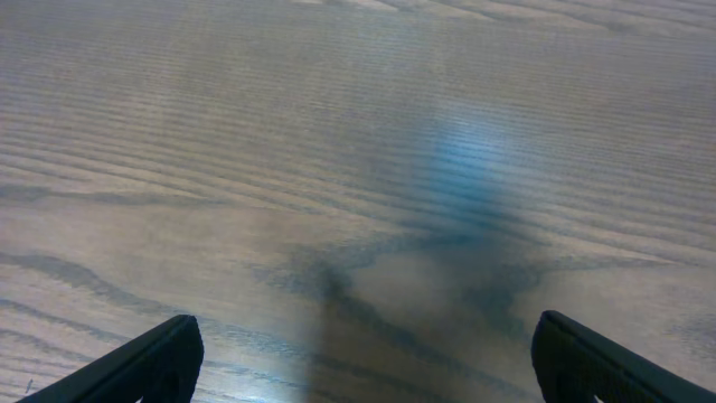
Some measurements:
Along the camera's viewing axis, point (66, 87) is 25.7 centimeters out.
Along the camera's viewing axis, point (411, 328) is 18.5 centimeters out.
Along the camera's viewing axis, point (500, 165) is 22.4 centimeters out.
